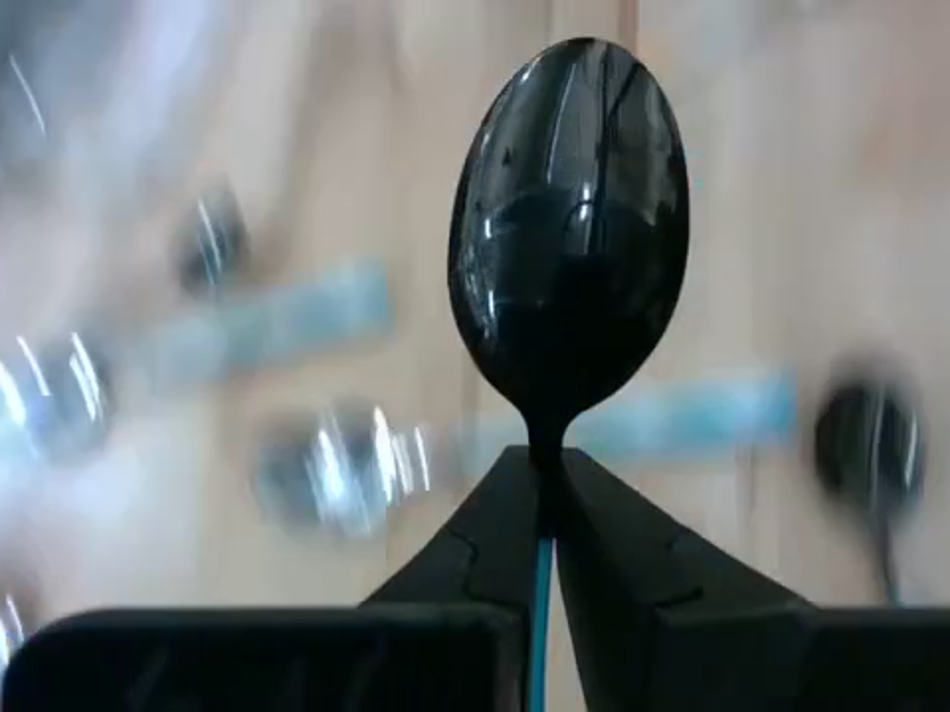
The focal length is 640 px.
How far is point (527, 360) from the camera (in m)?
0.09
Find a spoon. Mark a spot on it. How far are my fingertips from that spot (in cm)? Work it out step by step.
Where the fingertips would meet: at (546, 473), depth ≈ 11.0 cm
Spoon: at (570, 198), depth ≈ 9.0 cm
Forward = object depth - fingertip depth = 9.0 - 11.0 = -2.0 cm
Right of the fingertips ≈ 0.2 cm
Down from the fingertips ≈ -4.2 cm
Distance = √(forward² + right² + down²) = √((-2.0)² + 0.2² + (-4.2)²) = 4.7 cm
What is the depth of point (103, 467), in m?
0.29
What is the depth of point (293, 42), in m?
0.38
